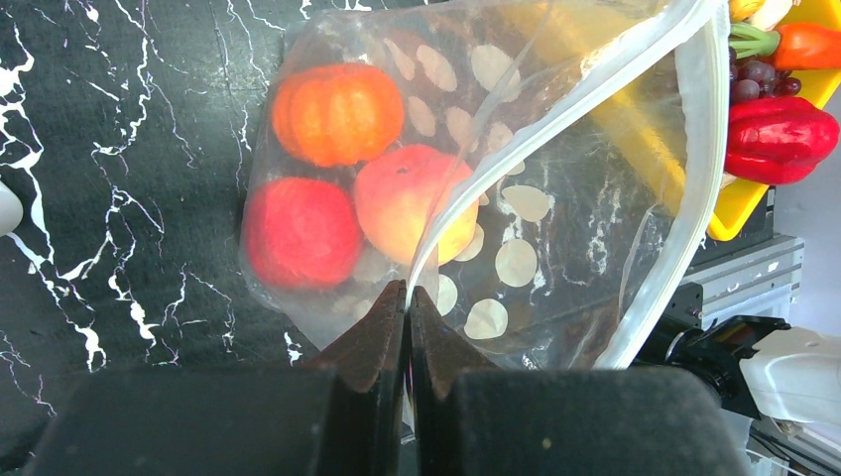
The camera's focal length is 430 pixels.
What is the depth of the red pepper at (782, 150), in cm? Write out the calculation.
Actual span ≈ 7.8 cm
Edges: (779, 184), (787, 97)
Apparent span = √((787 - 779)² + (184 - 97)²) = 87 px
Distance from the camera = focal length × actual span / apparent span = 430 × 7.8 / 87 = 38.6 cm
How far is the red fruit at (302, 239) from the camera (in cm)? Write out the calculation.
Actual span ≈ 7.0 cm
Edges: (302, 178), (302, 288)
Apparent span = 288 - 178 = 110 px
Distance from the camera = focal length × actual span / apparent span = 430 × 7.0 / 110 = 27.4 cm
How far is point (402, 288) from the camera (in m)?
0.14
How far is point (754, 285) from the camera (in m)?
0.56
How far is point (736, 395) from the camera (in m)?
0.36
